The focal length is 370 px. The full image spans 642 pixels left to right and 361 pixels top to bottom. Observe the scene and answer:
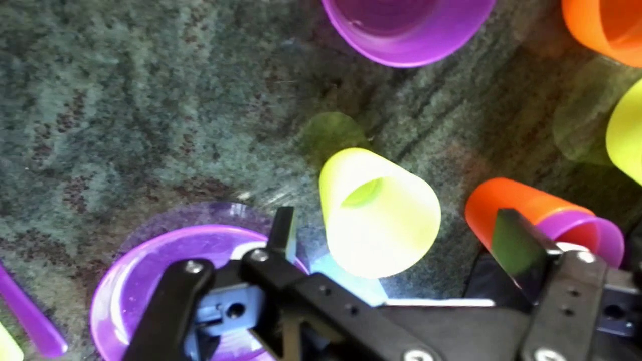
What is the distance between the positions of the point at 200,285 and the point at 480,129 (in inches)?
11.33

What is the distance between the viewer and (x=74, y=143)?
0.259 m

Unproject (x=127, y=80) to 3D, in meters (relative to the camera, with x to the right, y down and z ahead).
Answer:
(-0.134, -0.069, 0.250)

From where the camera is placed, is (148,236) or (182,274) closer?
(182,274)

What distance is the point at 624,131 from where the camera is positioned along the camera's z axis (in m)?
0.321

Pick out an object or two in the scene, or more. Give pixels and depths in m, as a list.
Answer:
- yellow-green cup (379, 216): 0.299 m

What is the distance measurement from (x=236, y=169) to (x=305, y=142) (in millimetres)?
58

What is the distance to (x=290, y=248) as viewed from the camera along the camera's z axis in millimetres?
133

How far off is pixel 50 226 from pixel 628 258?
555mm

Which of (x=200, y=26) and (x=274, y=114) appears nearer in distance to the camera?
(x=200, y=26)

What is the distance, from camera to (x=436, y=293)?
1.261ft

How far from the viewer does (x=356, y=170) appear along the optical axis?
23.8 centimetres

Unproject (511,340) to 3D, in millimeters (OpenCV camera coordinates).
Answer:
(42, 35, 82)

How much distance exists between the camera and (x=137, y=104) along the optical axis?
0.843 ft

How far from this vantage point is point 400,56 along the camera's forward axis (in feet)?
0.802

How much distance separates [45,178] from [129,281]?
10.0 centimetres

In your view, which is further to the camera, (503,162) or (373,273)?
(503,162)

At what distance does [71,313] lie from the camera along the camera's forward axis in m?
0.310
